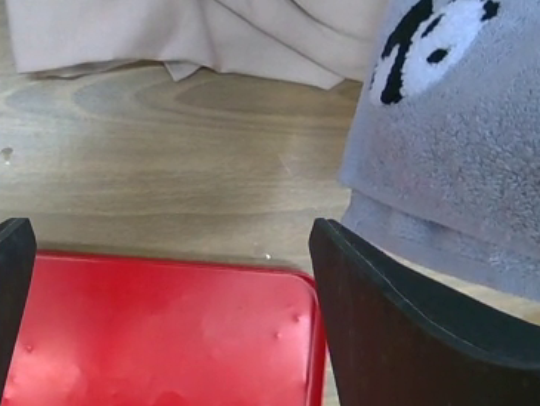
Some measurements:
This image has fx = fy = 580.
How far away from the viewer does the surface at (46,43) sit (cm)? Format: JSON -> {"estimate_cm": 26.5}
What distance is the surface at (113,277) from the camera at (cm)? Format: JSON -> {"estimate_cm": 31.3}
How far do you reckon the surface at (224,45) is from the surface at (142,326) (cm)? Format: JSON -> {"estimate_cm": 16.1}
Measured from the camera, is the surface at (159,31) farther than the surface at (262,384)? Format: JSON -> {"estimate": false}
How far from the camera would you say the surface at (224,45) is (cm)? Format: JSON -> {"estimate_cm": 30.8}
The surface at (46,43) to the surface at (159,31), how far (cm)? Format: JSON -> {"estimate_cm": 5.6}
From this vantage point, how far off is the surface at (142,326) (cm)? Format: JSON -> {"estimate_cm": 32.0}
